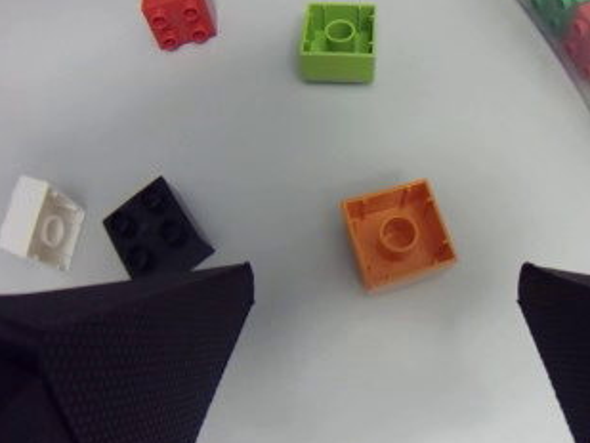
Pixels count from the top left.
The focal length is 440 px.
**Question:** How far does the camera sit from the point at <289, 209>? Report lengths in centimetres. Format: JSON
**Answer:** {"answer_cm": 17.3}

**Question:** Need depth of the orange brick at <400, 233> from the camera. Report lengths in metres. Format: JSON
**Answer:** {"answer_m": 0.147}

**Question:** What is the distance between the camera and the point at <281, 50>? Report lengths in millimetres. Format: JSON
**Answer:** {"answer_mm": 198}

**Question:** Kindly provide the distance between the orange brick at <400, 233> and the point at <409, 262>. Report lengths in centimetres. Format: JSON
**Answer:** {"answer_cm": 1.1}

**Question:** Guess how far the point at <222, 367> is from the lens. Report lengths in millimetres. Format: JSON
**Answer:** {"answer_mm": 96}

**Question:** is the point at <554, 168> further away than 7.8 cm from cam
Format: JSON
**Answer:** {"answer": true}

